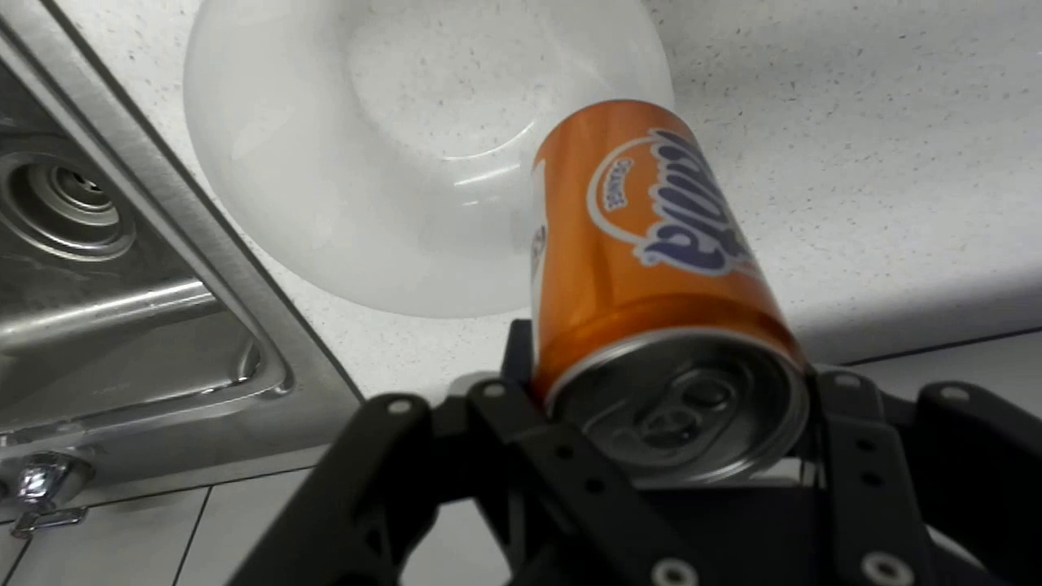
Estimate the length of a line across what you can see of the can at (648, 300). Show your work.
Real size ≈ 5.6 cm
Endpoints: (534, 357), (750, 250)
Size in the image = √((750 − 534)² + (357 − 250)²) = 241 px
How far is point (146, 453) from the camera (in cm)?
55.7
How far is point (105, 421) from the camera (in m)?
0.527
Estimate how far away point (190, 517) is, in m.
0.585
